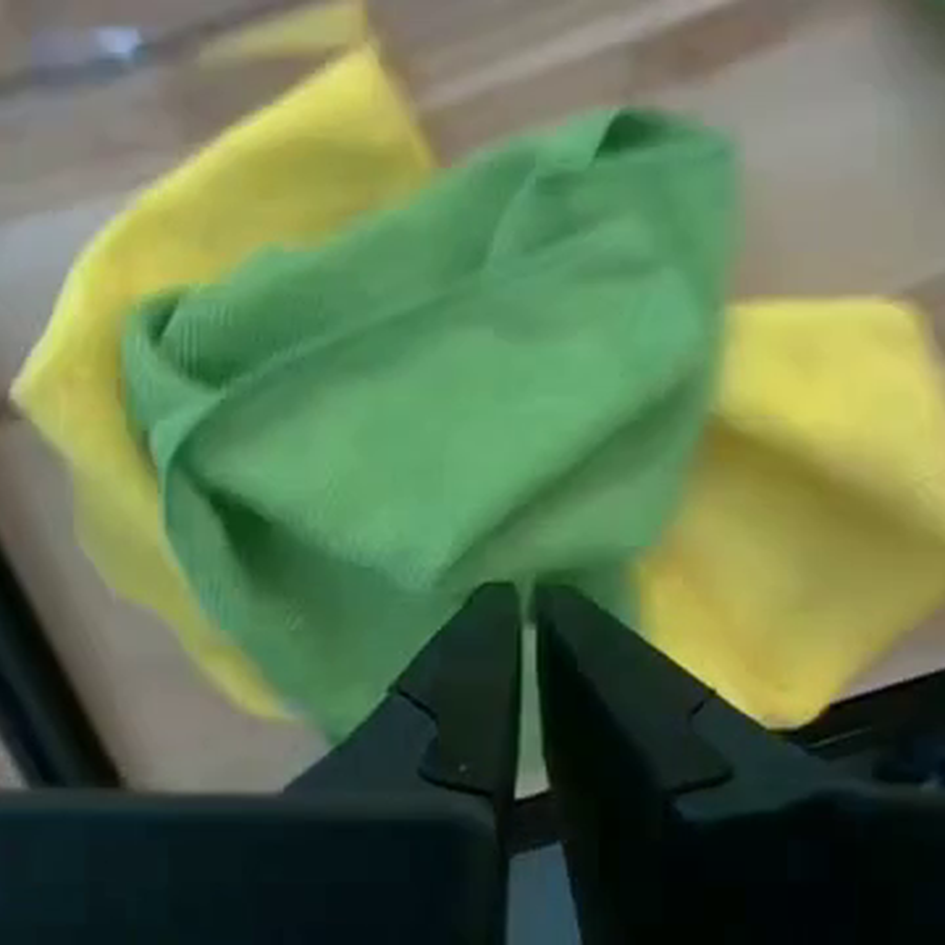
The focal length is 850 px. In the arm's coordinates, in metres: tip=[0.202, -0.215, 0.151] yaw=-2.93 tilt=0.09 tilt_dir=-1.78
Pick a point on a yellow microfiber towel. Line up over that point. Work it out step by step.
Yellow microfiber towel: pixel (828, 539)
Going straight down, the gripper lands at: (487, 454)
Gap right in the image ≈ 0.105 m
Gap up in the image ≈ -0.038 m
Image right, in the arm's axes = (cos(yaw), sin(yaw)) = (cos(-2.93), sin(-2.93)) = (-0.978, -0.210)
Image up, in the arm's axes = (-sin(yaw), cos(yaw)) = (0.210, -0.978)
Move = gap right × image right + gap up × image up = 0.105 × (-0.978, -0.210) + (-0.038) × (0.210, -0.978) = (-0.111, 0.015) m
Goal = tip + move = (0.202, -0.215) + (-0.111, 0.015) = (0.091, -0.200) m
Length of the move = √((-0.111)² + 0.015²) = 0.112 m
Already lined up (within 0.02 m)? 0.112 ≥ 0.02, so no
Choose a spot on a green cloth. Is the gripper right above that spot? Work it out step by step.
Green cloth: pixel (418, 397)
Going straight down, the gripper lands at: (487, 454)
Gap right in the image ≈ -0.017 m
Gap up in the image ≈ 0.013 m
Image right, in the arm's axes = (cos(yaw), sin(yaw)) = (cos(-2.93), sin(-2.93)) = (-0.978, -0.210)
Image up, in the arm's axes = (-sin(yaw), cos(yaw)) = (0.210, -0.978)
Move = gap right × image right + gap up × image up = -0.017 × (-0.978, -0.210) + 0.013 × (0.210, -0.978) = (0.019, -0.009) m
Goal = tip + move = (0.202, -0.215) + (0.019, -0.009) = (0.221, -0.224) m
Length of the move = √(0.019² + (-0.009)²) = 0.021 m
Lined up (within 0.02 m)? 0.021 ≥ 0.02, so no
